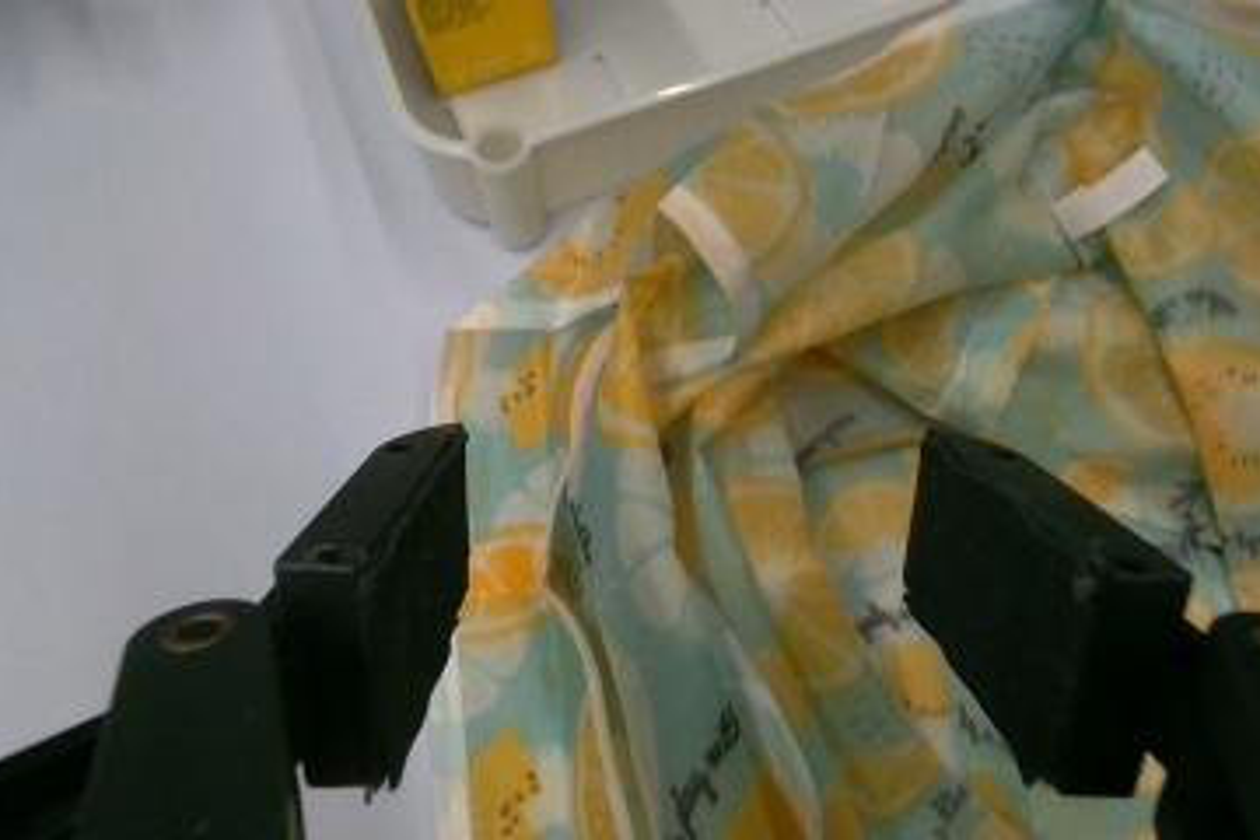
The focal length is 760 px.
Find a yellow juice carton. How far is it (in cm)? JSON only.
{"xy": [484, 40], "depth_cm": 24.2}
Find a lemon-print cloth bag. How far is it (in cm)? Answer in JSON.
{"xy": [1009, 243], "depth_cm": 18.1}
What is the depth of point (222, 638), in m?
0.064
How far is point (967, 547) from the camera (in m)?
0.085
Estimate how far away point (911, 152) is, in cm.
15.9
